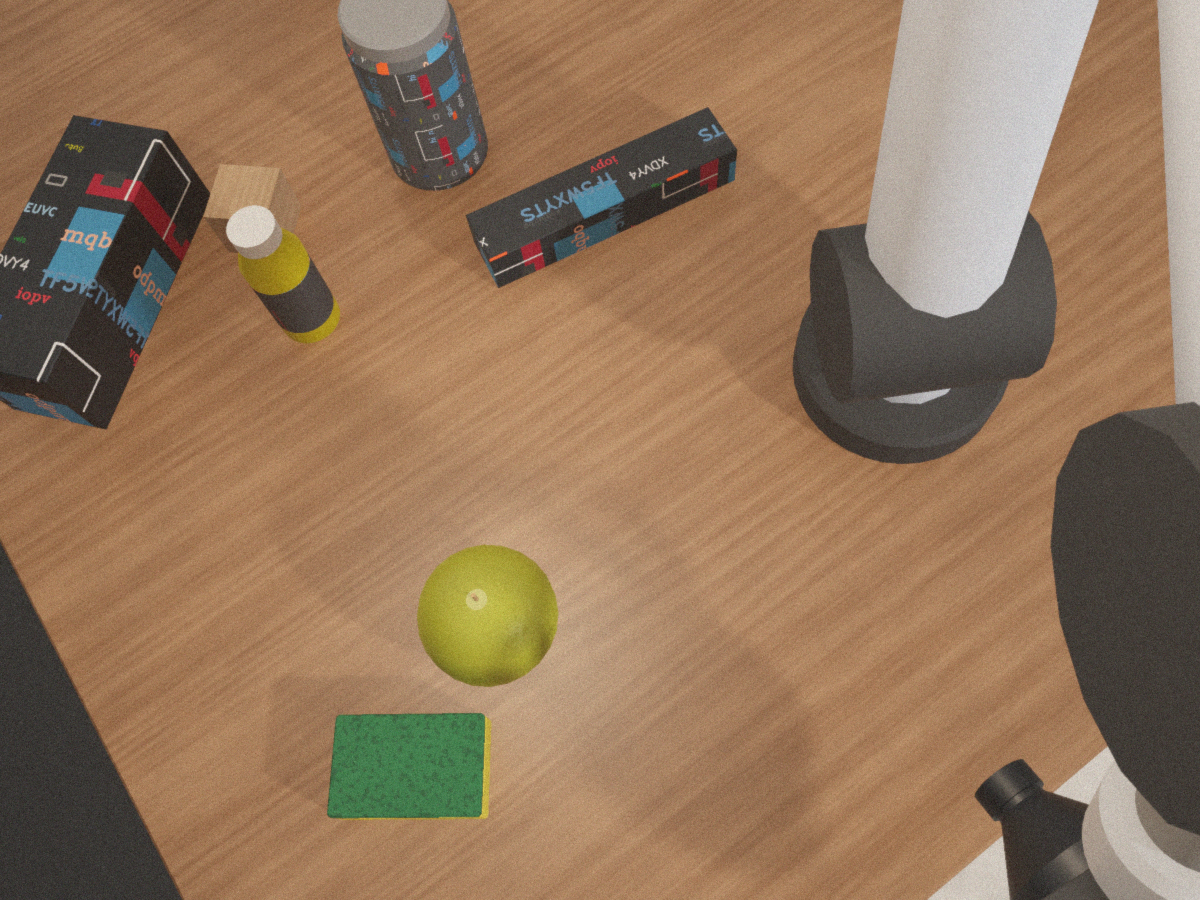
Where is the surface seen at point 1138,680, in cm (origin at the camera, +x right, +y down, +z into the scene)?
(13.5, 5.8, 25.8)

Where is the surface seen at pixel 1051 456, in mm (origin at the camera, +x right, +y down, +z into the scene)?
(287, 4, 655)

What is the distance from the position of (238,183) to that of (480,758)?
0.43 metres

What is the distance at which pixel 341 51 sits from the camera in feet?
2.69

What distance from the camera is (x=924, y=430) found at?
2.068 ft

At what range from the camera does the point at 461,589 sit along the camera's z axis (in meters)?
0.57

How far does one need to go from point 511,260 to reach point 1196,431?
20.91 inches

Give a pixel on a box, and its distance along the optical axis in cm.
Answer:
[603,196], 70.9 cm

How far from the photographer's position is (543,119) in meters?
0.78

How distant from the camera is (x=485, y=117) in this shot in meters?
0.79

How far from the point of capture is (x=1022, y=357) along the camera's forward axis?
1.873 ft

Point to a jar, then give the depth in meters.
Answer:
(416,88), 0.660 meters

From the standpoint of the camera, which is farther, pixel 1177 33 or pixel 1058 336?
pixel 1058 336

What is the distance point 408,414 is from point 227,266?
0.19m

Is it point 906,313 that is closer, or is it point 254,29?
point 906,313

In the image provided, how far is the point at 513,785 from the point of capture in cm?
60.3

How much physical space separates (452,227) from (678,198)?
0.17 metres

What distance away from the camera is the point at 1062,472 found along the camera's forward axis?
28.5cm

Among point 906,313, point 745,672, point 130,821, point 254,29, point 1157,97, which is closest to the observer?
point 906,313
